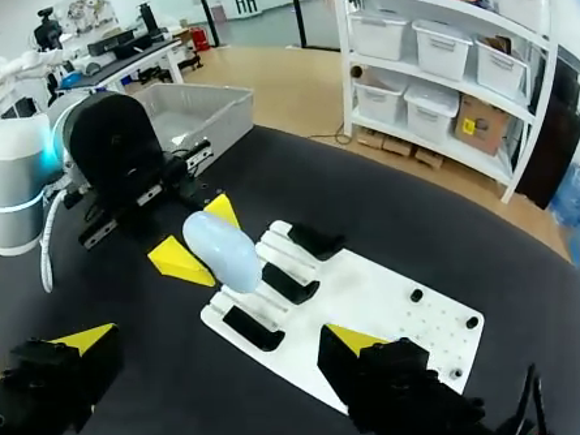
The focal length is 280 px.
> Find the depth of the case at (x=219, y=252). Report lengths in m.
Roughly 0.144 m from the viewpoint.
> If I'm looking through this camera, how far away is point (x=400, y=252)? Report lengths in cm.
Looks like 32.1 cm.
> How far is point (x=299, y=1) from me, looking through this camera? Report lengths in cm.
Depth: 267.0 cm.
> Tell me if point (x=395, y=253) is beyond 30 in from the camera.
no
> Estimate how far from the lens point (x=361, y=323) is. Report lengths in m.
Roughly 0.263 m from the viewpoint.
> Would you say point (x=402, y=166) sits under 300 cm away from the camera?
yes
